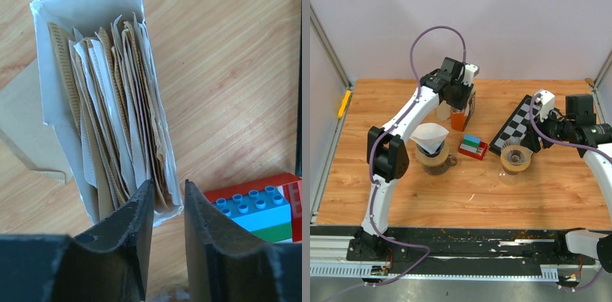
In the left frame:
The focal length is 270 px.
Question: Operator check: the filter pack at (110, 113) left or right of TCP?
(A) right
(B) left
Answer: (B)

